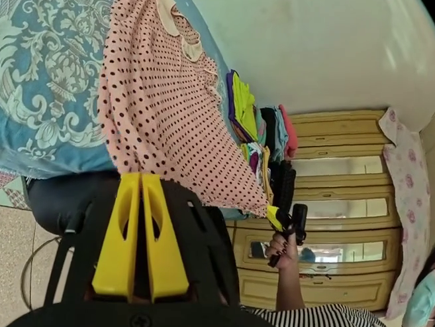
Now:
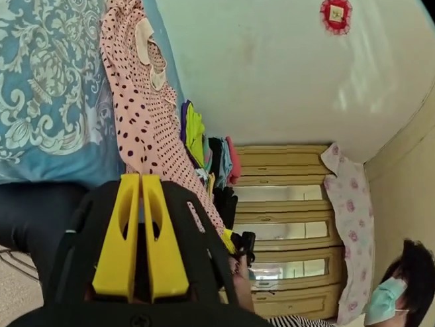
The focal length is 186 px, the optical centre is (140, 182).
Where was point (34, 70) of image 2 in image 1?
[51, 73]
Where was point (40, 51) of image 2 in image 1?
[53, 54]
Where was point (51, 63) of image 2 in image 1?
[67, 62]
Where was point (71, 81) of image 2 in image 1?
[92, 75]
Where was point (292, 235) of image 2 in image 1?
[354, 214]
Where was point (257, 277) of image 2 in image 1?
[317, 259]
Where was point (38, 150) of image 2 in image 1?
[69, 146]
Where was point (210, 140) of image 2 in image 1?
[262, 110]
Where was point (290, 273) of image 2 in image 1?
[349, 256]
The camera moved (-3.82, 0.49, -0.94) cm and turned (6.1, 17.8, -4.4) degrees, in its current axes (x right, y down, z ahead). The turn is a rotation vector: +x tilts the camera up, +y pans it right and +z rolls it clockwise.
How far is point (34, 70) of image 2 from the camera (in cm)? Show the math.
Match in image 1: (51, 73)
Lens distortion: too large to triangulate
Depth ≈ 20.0 cm
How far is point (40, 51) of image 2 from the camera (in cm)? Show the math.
Match in image 1: (53, 54)
Lens distortion: too large to triangulate
Depth ≈ 20.4 cm
